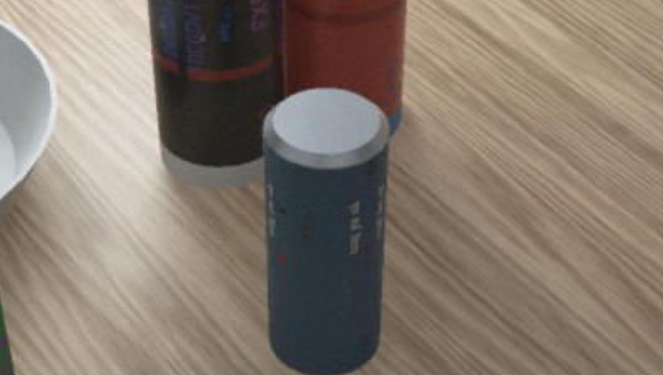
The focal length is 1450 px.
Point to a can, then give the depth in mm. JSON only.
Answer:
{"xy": [324, 229], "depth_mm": 613}

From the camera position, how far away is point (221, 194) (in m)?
0.778

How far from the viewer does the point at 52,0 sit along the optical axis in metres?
0.920

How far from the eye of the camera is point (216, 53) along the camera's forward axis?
28.56 inches

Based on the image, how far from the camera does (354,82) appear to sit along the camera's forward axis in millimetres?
777

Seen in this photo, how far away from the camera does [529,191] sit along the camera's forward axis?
78.3cm

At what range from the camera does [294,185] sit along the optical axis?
1.973 feet
